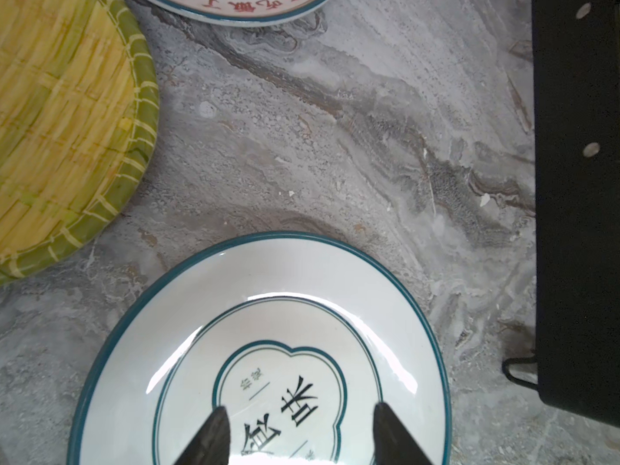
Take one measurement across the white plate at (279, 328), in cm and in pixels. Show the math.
Real span ~ 19.2 cm
Edge pixels: (91, 369), (444, 369)
Apparent span = 444 - 91 = 353 px
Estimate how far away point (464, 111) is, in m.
0.237
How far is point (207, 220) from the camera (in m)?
0.176
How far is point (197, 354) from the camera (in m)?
0.164
